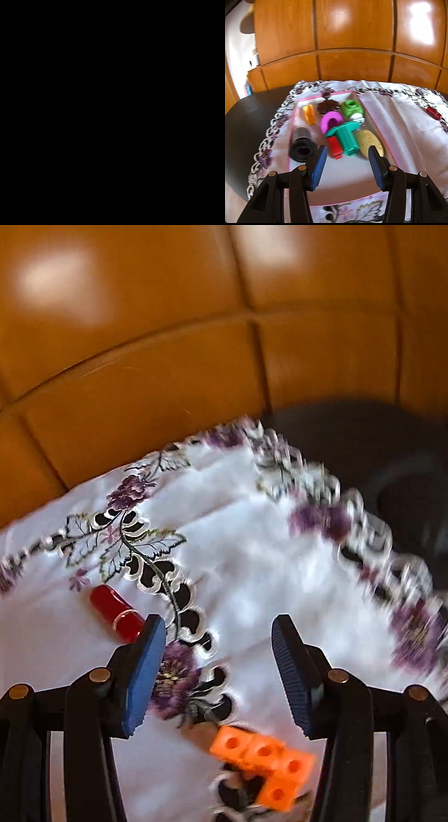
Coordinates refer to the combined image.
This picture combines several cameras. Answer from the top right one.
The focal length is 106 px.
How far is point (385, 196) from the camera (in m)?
0.139
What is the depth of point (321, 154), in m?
0.097
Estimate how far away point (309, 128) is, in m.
0.260
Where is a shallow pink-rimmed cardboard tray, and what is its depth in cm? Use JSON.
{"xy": [381, 137], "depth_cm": 20.6}
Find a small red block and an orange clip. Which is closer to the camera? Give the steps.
Small red block: at (335, 147), depth ≈ 18.3 cm
Orange clip: at (309, 113), depth ≈ 26.6 cm
Compare the depths: 18.3 < 26.6
Closer to the camera: small red block
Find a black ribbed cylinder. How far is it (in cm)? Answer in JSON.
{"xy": [301, 145], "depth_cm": 17.2}
